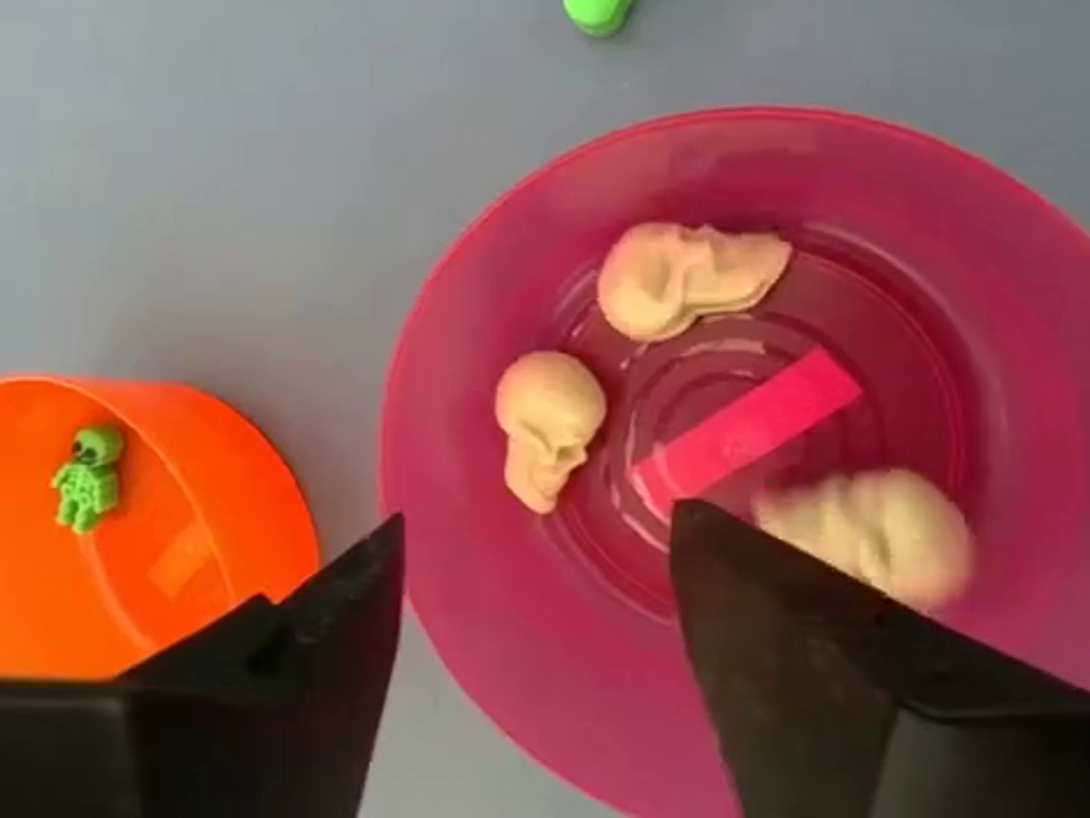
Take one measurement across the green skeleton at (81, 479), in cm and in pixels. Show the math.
True size ≈ 1.9 cm
Edge pixels: (55, 477), (117, 482)
Size in the image = √((117 − 55)² + (482 − 477)²) = 62 px
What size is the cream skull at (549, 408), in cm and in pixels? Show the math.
True size ≈ 2.9 cm
Edge pixels: (504, 477), (580, 363)
Size in the image = √((580 − 504)² + (477 − 363)²) = 137 px
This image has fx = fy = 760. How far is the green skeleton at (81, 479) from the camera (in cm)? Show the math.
Depth = focal length × true size ÷ size in the image = 760 × 1.9 ÷ 62 = 23.3 cm
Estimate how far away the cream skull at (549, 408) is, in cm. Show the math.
Depth = focal length × true size ÷ size in the image = 760 × 2.9 ÷ 137 = 16.1 cm
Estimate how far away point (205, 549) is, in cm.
22.7
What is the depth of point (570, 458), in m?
0.158
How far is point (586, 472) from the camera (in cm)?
17.0
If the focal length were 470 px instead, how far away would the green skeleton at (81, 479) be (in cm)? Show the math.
Depth = focal length × true size ÷ size in the image = 470 × 1.9 ÷ 62 = 14.4 cm
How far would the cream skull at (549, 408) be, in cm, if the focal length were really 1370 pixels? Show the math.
Depth = focal length × true size ÷ size in the image = 1370 × 2.9 ÷ 137 = 29.0 cm
